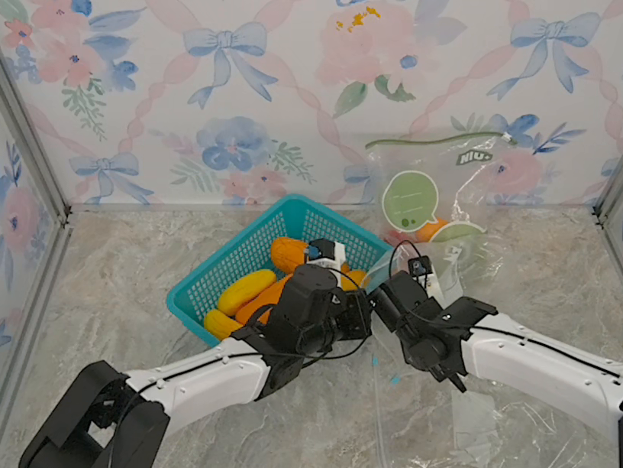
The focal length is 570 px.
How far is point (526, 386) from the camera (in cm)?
58.0
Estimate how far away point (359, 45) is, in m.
0.985
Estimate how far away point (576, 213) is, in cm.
123.3
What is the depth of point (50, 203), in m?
1.223
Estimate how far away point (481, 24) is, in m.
0.958
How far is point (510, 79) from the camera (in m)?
1.037
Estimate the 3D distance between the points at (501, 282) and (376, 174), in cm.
30.0
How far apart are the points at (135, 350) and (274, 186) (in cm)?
45.2
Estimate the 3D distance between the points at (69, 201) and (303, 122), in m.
0.554
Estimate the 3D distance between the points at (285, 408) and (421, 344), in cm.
36.9
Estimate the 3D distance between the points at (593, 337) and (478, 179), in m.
0.359
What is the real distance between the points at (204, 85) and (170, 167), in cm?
21.5
